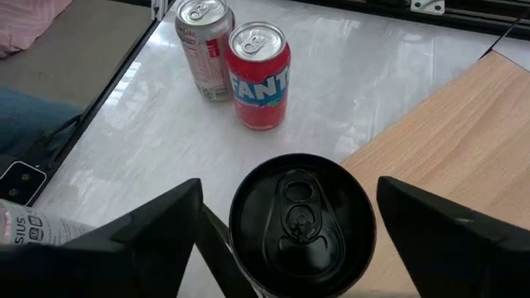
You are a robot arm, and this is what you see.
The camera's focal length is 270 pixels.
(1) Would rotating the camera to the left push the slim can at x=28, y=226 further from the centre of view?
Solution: No
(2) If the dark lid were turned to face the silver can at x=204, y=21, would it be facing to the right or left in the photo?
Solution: Left
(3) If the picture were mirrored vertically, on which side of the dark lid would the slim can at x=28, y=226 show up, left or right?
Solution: Left
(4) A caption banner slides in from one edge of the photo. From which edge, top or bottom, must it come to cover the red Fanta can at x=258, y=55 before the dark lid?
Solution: Top
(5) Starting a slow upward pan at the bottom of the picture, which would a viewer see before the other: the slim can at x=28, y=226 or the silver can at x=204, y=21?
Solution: The slim can
